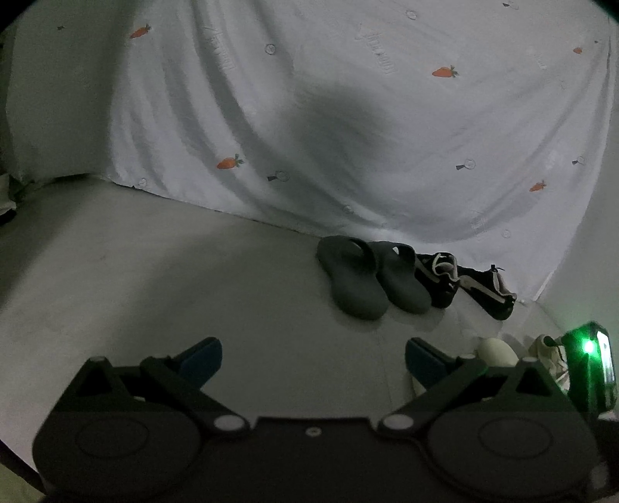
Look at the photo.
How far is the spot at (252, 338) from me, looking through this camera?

approx. 14.6 in

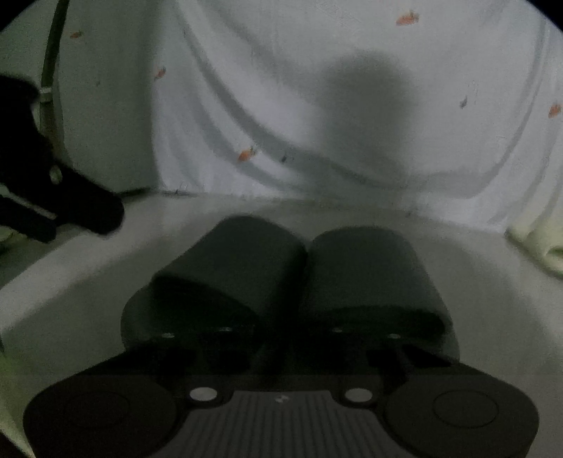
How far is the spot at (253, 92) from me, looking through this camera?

approx. 24.5 in

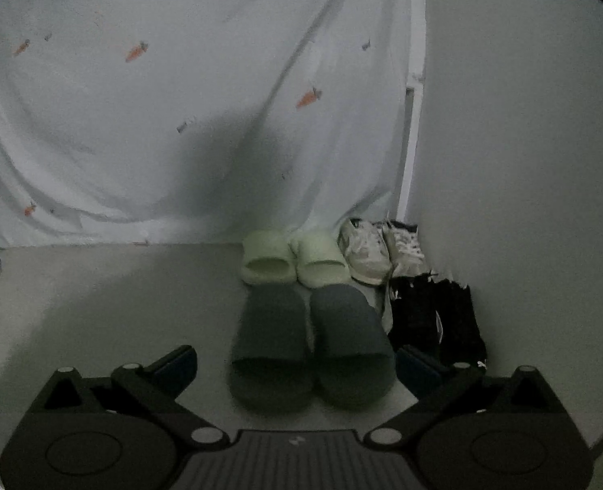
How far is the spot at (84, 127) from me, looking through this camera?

approx. 23.8 in

